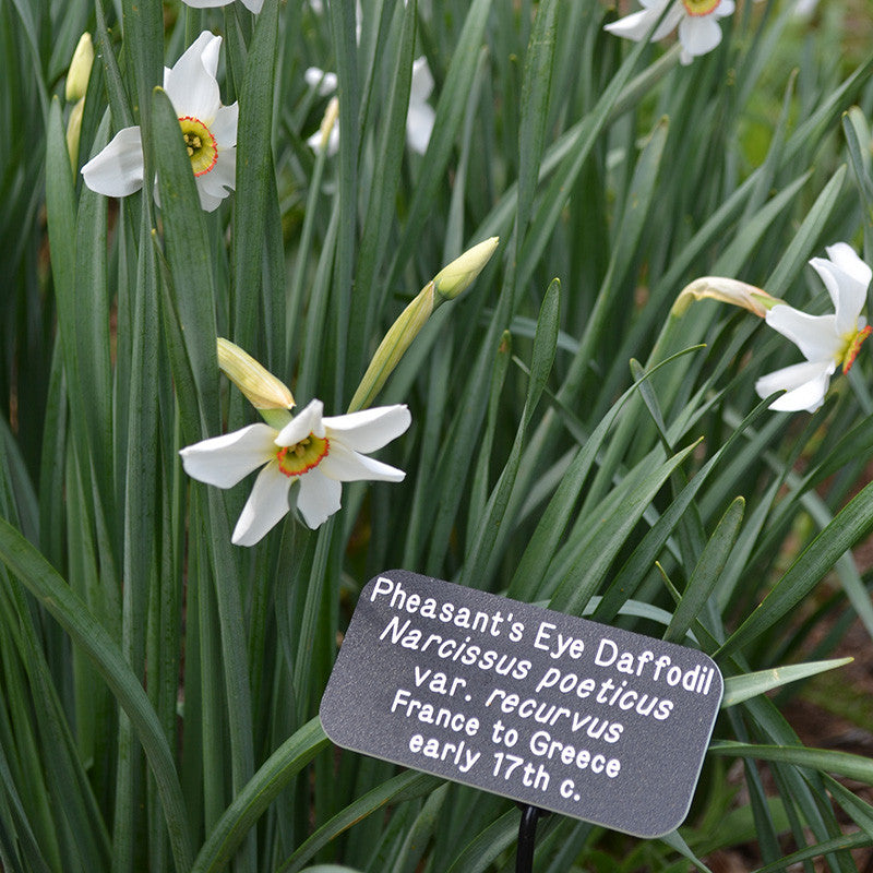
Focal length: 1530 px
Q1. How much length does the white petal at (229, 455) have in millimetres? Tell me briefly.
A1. Approximately 24 mm.

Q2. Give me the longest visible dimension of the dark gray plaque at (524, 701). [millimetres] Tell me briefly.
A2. Looks like 103 mm.

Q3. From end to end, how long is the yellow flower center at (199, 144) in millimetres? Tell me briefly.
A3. 16 mm.

